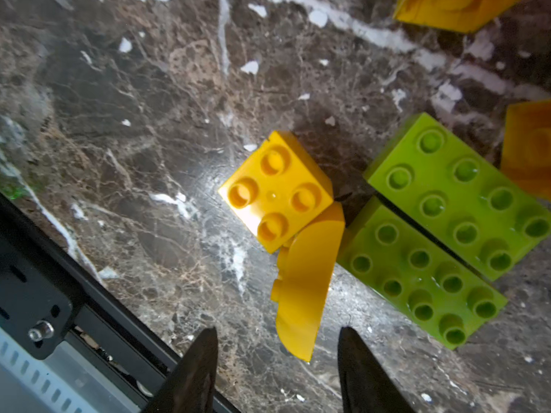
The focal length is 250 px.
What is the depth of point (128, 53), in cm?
13.1
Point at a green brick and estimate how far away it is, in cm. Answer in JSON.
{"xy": [490, 222], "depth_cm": 9.6}
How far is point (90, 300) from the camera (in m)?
0.177
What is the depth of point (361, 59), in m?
0.110
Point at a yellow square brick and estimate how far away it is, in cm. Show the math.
Position in the image: (277, 192)
Endpoints: (249, 156), (307, 224)
Span in pixels = √((307 − 249)² + (224 − 156)²) = 89 px
Physical span ≈ 3.1 cm
Depth = focal length × physical span ÷ span in pixels = 250 × 3.1 ÷ 89 = 8.7 cm
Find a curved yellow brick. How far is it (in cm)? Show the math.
Position in the image: (306, 257)
Endpoints: (278, 270), (329, 283)
Span in pixels = √((329 − 278)² + (283 − 270)²) = 53 px
Physical span ≈ 2.2 cm
Depth = focal length × physical span ÷ span in pixels = 250 × 2.2 ÷ 53 = 10.4 cm
